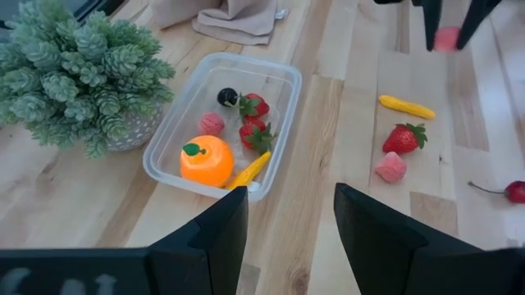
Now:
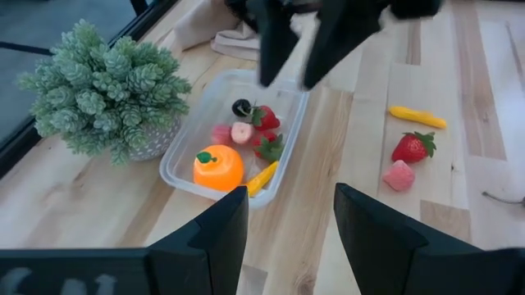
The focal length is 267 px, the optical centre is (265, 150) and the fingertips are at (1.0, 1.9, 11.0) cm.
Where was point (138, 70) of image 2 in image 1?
[116, 52]
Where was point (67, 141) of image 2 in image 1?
[32, 131]
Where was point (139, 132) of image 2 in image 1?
[118, 122]
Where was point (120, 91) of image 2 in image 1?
[95, 75]
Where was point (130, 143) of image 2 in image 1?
[109, 134]
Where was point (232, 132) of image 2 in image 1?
[220, 121]
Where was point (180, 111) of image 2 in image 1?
[164, 99]
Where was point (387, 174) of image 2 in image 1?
[379, 166]
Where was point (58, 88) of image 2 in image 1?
[18, 69]
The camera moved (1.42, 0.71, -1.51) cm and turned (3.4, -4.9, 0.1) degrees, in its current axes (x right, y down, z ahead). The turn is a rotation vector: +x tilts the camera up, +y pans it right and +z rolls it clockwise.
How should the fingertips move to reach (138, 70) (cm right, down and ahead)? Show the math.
In image 1: (116, 52)
Lens distortion: small
Without the rotation = (116, 52) rotated by (-3.4, 4.9, -0.1) degrees = (147, 73)
Parallax in x = 147 - 138 = 9 px, too small to triangulate
Estimated depth: about 24.1 cm
Right of the camera: about -11.6 cm
Down from the camera: about -7.3 cm
From the fingertips = (right, down, depth) - fingertips = (-11.6, -7.3, 24.1) - (1.0, 1.9, 11.0) = (-12.6, -9.2, 13.1) cm
Between the fingers? no
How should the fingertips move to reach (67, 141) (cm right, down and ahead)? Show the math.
In image 1: (32, 131)
Lens distortion: small
Without the rotation = (32, 131) rotated by (-3.4, 4.9, -0.1) degrees = (70, 148)
Parallax in y = 148 - 141 = 7 px, too small to triangulate
Estimated depth: about 26.4 cm
Right of the camera: about -19.8 cm
Down from the camera: about -0.9 cm
From the fingertips = (right, down, depth) - fingertips = (-19.8, -0.9, 26.4) - (1.0, 1.9, 11.0) = (-20.8, -2.8, 15.4) cm
Between the fingers? no
